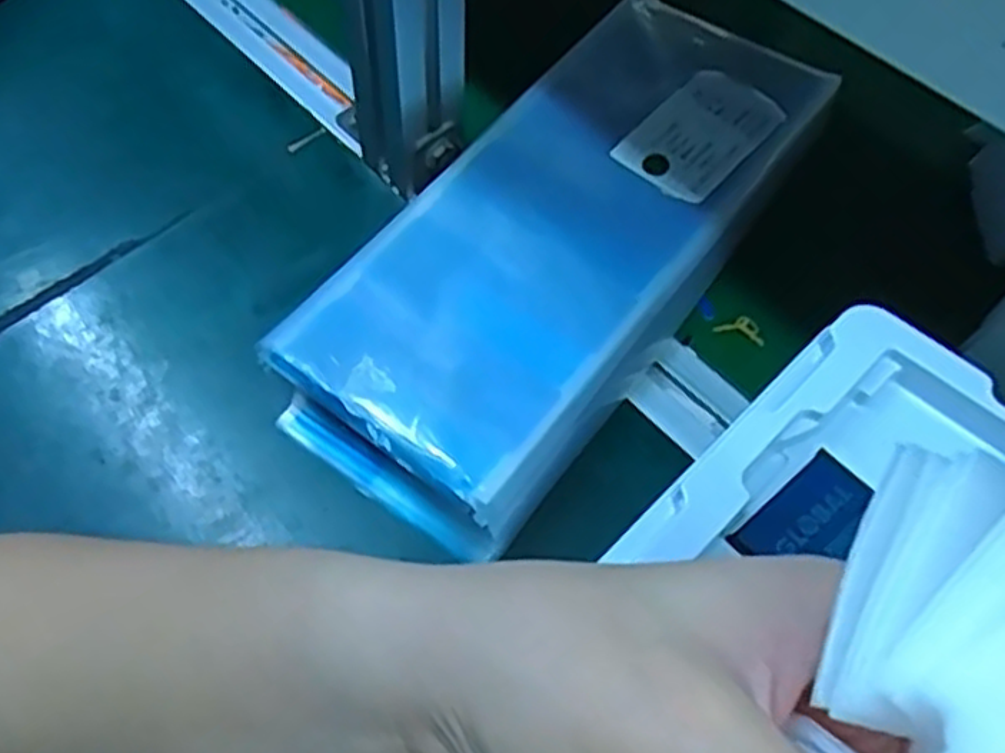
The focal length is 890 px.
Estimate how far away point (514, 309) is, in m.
0.405
